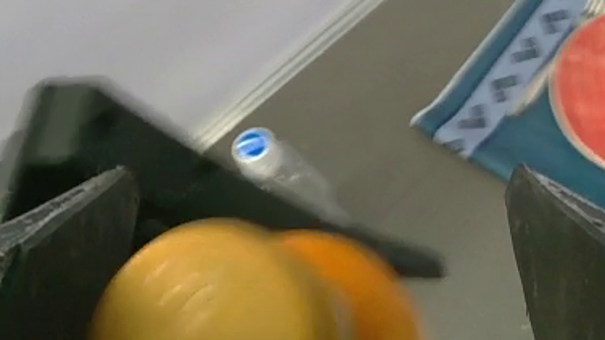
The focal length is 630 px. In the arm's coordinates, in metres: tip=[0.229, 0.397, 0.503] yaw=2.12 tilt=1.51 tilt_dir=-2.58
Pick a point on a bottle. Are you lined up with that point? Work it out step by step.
Bottle: at (266, 158)
Spot straight below the gripper: (361, 247)
Error right in the picture ≈ -0.130 m
Error up in the picture ≈ 0.186 m
Picture right, in the arm's axes = (cos(yaw), sin(yaw)) = (cos(2.12), sin(2.12)) = (-0.522, 0.853)
Picture up, in the arm's axes = (-sin(yaw), cos(yaw)) = (-0.853, -0.522)
Move = error right · picture right + error up · picture up = -0.130 · (-0.522, 0.853) + 0.186 · (-0.853, -0.522) = (-0.091, -0.208) m
Goal = tip + move = (0.229, 0.397) + (-0.091, -0.208) = (0.138, 0.189) m
Distance to move = √((-0.091)² + (-0.208)²) = 0.227 m
Lined up (within 0.02 m)? 0.227 ≥ 0.02, so no
